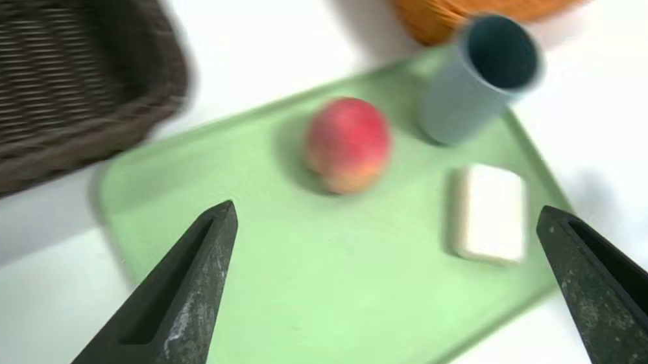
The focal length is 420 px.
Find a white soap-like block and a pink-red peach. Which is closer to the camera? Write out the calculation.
White soap-like block: pixel (491, 212), depth ≈ 37.4 cm
Pink-red peach: pixel (349, 138), depth ≈ 30.7 cm
Compare the depths: 30.7 < 37.4
Closer to the camera: pink-red peach
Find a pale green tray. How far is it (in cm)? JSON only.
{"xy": [355, 304], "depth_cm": 34.8}
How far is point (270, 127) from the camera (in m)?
0.372
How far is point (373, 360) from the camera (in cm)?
33.9
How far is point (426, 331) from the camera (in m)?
0.357
